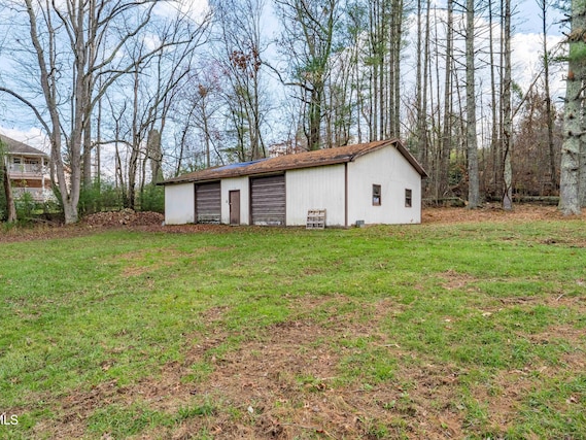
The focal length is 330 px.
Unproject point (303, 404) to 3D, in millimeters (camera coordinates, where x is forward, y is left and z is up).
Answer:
(2113, -66, -1170)

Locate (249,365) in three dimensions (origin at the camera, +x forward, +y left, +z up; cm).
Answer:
(264, 34, -115)

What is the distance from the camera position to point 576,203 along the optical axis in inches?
402

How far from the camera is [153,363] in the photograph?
107 inches

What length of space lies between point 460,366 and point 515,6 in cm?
1804

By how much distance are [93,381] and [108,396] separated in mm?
293

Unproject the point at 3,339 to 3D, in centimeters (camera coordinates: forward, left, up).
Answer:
(332, 288, -119)

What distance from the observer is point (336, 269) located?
18.2 feet

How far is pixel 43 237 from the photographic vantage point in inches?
475

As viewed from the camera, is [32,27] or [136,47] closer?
[32,27]

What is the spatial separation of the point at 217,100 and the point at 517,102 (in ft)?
62.4

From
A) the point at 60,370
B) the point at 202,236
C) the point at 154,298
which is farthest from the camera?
the point at 202,236

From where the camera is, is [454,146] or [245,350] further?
[454,146]

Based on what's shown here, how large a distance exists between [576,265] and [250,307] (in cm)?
484

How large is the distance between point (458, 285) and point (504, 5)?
1760 cm

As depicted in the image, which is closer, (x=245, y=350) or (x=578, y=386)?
(x=578, y=386)

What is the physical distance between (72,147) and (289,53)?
513 inches

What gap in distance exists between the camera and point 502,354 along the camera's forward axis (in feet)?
8.43

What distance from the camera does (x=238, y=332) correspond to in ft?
10.7

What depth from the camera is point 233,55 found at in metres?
22.1

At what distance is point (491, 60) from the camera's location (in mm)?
19259

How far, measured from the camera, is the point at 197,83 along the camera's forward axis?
74.8 ft

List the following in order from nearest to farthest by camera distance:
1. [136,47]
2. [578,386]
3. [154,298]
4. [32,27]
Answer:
1. [578,386]
2. [154,298]
3. [32,27]
4. [136,47]
